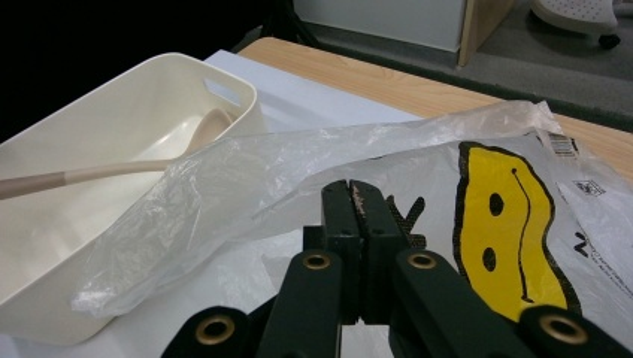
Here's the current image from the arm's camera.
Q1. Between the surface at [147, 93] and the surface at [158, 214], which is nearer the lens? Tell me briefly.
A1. That would be the surface at [158, 214].

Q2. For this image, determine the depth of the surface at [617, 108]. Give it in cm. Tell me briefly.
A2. That's 110.6 centimeters.

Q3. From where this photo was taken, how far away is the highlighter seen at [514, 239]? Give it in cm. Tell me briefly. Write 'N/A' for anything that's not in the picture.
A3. N/A

